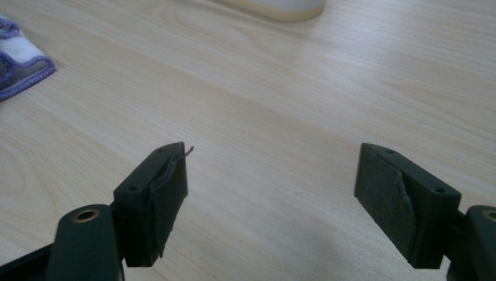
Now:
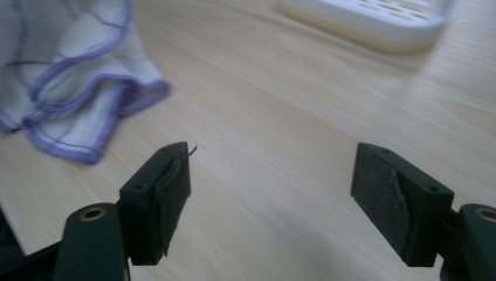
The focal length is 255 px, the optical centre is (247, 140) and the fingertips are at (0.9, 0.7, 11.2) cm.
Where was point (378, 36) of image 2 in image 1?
[269, 5]
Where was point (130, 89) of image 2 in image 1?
[4, 69]
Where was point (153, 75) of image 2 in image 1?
[31, 52]
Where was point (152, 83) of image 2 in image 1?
[31, 61]
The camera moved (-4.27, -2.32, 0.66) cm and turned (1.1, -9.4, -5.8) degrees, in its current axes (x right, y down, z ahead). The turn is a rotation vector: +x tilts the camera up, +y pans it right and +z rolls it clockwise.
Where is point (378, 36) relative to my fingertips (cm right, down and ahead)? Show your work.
In image 1: (269, 5)
Lens distortion: small
With the camera's turn undone = (269, 5) rotated by (-1.1, 9.4, 5.8) degrees = (325, 12)
Shift in x = 325 − 378 = -53 px
Pixels from centre = 325 − 247 = 78 px
Depth = (focal length × move right − pixels from centre × move ahead) ÷ shift = (255 × (-4.27) − 78 × 0.66) ÷ (-53) = (-1088.85 − 51.48) ÷ (-53) = -1140.33 ÷ (-53) = 21.5 cm
Right of the camera = (x − centre x) × depth ÷ focal length = (378 − 247) × 21.5 ÷ 255 = 11.0 cm
Down from the camera = (y − centre y) × depth ÷ focal length = (36 − 140) × 21.5 ÷ 255 = -8.8 cm
From the fingertips = (right, down, depth) − fingertips = (11.0, -8.8, 21.5) − (0.9, 0.7, 11.2) = (10.1, -9.5, 10.3) cm
Would closing now pinch that exact spot? no
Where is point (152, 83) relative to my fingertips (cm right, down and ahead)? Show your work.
In image 1: (31, 61)
Lens distortion: small
With the camera's turn undone = (31, 61) rotated by (-1.1, 9.4, 5.8) degrees = (103, 58)
Shift in x = 103 − 152 = -49 px
Pixels from centre = 103 − 247 = -144 px
Depth = (focal length × move right − pixels from centre × move ahead) ÷ shift = (255 × (-4.27) − (-144) × 0.66) ÷ (-49) = (-1088.85 − (-95.04)) ÷ (-49) = -993.81 ÷ (-49) = 20.3 cm
Right of the camera = (x − centre x) × depth ÷ focal length = (152 − 247) × 20.3 ÷ 255 = -7.6 cm
Down from the camera = (y − centre y) × depth ÷ focal length = (83 − 140) × 20.3 ÷ 255 = -4.5 cm
From the fingertips = (right, down, depth) − fingertips = (-7.6, -4.5, 20.3) − (0.9, 0.7, 11.2) = (-8.5, -5.2, 9.1) cm
Would closing now pinch that exact spot? no
